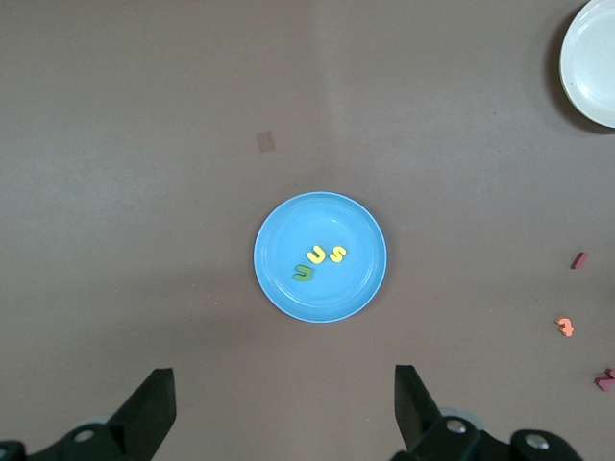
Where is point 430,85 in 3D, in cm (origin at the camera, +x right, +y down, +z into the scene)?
(17.8, -22.1, 55.1)

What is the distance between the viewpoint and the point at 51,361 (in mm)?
607

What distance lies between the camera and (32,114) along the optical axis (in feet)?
1.860

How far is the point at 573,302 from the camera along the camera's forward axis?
0.579 metres

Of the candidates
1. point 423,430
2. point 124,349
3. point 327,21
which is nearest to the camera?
point 423,430

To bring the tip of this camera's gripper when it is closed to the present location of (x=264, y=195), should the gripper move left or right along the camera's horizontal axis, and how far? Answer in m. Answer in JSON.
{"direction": "left", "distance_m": 0.060}

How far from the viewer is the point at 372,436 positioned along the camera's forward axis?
609 mm

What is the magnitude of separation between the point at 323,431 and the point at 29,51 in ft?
2.458

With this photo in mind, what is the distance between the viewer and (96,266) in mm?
589

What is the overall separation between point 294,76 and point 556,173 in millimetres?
423

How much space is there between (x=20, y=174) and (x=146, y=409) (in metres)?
0.622

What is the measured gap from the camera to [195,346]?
599 millimetres

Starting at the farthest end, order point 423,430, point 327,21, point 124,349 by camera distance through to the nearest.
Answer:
point 124,349, point 327,21, point 423,430

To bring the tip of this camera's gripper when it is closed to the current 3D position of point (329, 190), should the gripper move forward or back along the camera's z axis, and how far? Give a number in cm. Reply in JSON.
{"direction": "forward", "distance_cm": 40.6}

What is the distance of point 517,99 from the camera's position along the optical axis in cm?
55.1

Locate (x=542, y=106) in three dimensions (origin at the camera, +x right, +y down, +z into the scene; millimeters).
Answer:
(346, -192, 551)

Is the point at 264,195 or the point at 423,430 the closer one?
the point at 423,430

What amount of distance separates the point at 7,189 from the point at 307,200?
0.472m

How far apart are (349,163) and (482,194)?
0.686ft

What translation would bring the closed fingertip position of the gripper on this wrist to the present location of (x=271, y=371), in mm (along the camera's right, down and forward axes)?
(-53, 159, 437)

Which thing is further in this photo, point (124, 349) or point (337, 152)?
point (124, 349)

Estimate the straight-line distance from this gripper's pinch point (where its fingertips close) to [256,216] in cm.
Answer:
42.8

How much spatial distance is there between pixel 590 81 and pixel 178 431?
838 mm

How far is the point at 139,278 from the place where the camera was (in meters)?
0.589

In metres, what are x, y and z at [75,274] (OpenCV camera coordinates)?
(-0.376, 0.063, 0.591)

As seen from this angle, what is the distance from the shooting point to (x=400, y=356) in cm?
59.4
